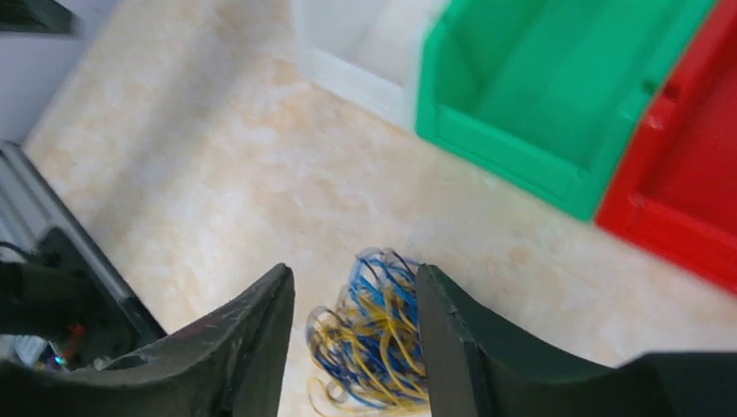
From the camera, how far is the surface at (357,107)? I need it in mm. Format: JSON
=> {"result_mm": 369}
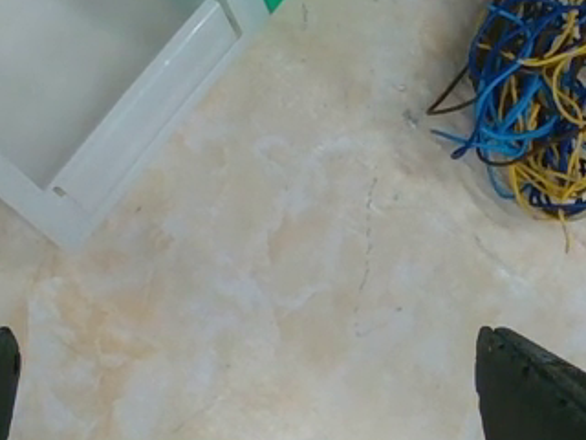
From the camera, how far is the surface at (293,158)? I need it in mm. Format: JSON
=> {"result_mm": 338}
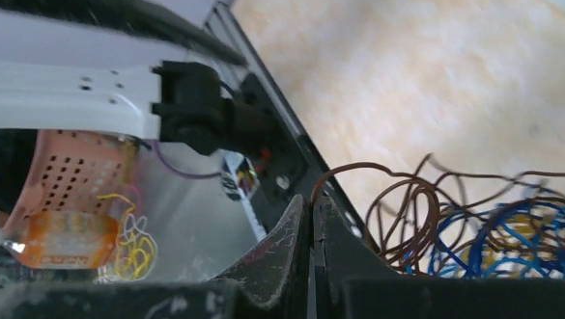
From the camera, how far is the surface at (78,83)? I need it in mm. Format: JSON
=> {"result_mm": 417}
